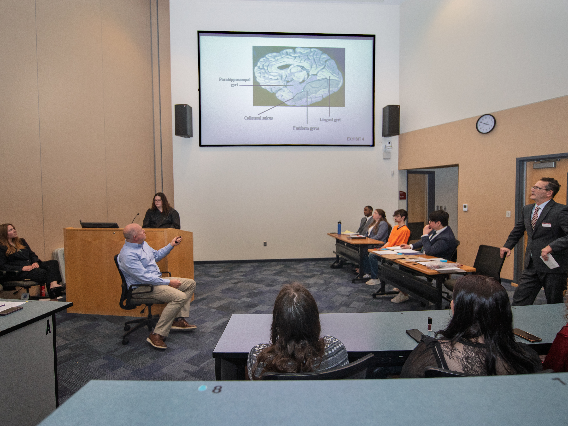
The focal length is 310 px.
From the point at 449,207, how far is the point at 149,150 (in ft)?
22.8

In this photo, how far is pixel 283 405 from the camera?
0.60 meters

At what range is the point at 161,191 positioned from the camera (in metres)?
6.71

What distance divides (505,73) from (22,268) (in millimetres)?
7117

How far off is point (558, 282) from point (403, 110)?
4806mm

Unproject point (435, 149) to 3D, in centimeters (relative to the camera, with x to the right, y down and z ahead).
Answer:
(294, -124, 588)

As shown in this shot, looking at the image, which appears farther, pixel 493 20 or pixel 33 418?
pixel 493 20

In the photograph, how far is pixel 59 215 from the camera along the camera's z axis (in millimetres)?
4501

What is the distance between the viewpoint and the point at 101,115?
523 cm

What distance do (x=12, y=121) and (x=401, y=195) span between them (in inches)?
264

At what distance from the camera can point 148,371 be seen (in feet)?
8.27

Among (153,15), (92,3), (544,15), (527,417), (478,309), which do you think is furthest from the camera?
(153,15)

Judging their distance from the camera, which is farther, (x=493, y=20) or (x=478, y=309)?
(x=493, y=20)

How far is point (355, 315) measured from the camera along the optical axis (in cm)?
198

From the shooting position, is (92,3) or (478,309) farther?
(92,3)

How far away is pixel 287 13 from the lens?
6.29 meters

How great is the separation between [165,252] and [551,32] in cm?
571

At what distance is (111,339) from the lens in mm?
3098

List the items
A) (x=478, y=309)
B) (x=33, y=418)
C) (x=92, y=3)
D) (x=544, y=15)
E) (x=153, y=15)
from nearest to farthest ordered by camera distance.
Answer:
1. (x=478, y=309)
2. (x=33, y=418)
3. (x=544, y=15)
4. (x=92, y=3)
5. (x=153, y=15)

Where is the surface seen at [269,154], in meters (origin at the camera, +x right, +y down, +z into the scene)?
(-0.30, -1.23, 6.52)

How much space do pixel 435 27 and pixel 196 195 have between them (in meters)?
5.66

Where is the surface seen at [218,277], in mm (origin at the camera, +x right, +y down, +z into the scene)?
(-1147, 1141, 5472)

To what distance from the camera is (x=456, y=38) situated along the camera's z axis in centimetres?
532
